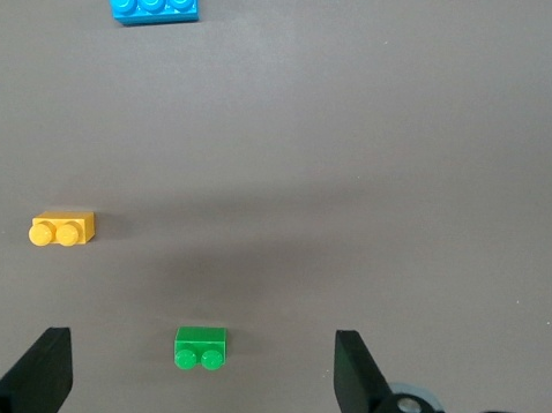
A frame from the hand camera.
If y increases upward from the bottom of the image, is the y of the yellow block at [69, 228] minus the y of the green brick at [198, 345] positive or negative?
positive
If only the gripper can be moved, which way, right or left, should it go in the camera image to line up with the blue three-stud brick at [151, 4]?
left
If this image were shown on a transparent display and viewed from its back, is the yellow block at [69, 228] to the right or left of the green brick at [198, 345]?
right
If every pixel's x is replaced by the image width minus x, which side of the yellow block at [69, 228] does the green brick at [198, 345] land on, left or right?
left
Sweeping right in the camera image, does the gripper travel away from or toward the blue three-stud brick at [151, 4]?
away from
